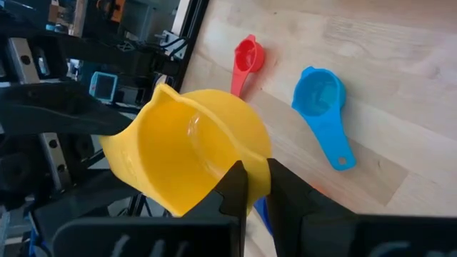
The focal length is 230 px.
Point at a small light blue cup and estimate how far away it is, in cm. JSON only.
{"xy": [321, 96], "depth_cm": 32.1}
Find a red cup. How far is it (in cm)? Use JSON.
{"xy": [246, 57], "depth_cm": 43.7}
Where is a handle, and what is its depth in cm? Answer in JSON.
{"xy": [251, 168], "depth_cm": 9.1}
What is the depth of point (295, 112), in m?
0.359
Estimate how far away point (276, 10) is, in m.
0.408
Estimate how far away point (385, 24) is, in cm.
27.2
